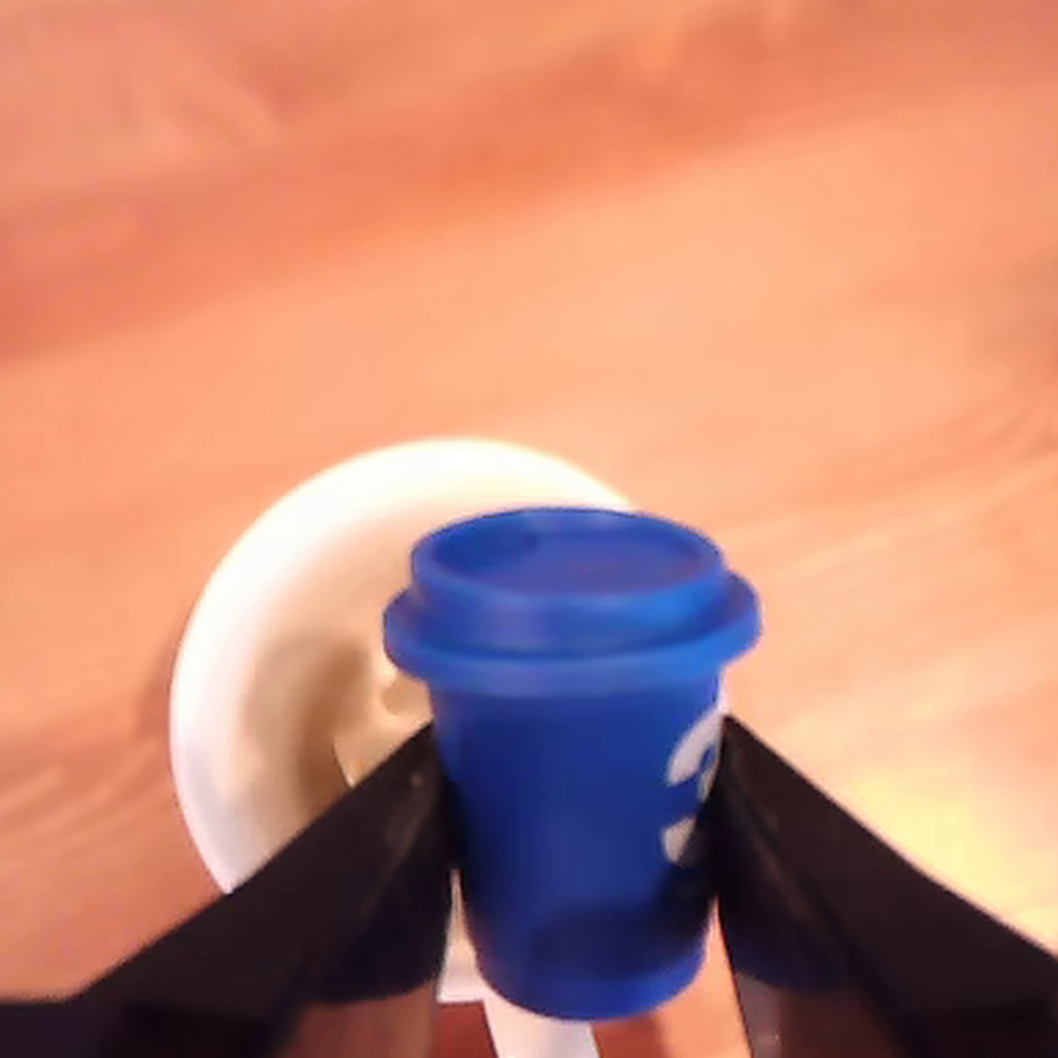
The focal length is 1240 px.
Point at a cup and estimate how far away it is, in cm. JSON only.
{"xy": [568, 637], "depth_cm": 9.9}
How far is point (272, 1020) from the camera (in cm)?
7.8
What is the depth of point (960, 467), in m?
0.279
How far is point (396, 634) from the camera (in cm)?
10.4
